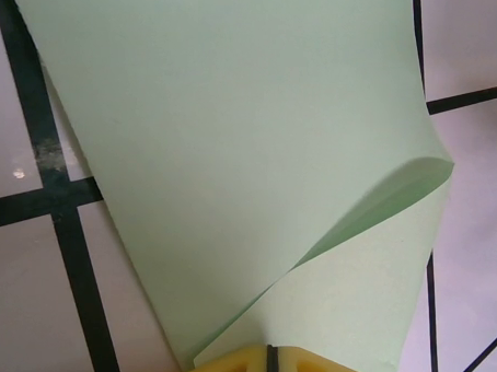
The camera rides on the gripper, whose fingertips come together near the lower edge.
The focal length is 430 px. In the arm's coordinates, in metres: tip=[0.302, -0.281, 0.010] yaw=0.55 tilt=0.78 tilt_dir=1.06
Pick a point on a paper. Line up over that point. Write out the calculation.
Paper: pixel (246, 141)
Where the gripper would land: (263, 361)
Offset right in the picture ≈ -0.006 m
Offset up in the picture ≈ 0.048 m
Picture right, in the arm's axes = (cos(yaw), sin(yaw)) = (cos(0.55), sin(0.55)) = (0.853, 0.523)
Picture up, in the arm's axes = (-sin(yaw), cos(yaw)) = (-0.523, 0.853)
Move = offset right × picture right + offset up × picture up = -0.006 × (0.853, 0.523) + 0.048 × (-0.523, 0.853) = (-0.030, 0.038) m
Goal = tip + move = (0.302, -0.281) + (-0.030, 0.038) = (0.272, -0.243) m
Distance to move = √((-0.030)² + 0.038²) = 0.048 m
Lined up already (within 0.02 m)? 0.048 ≥ 0.02, so no
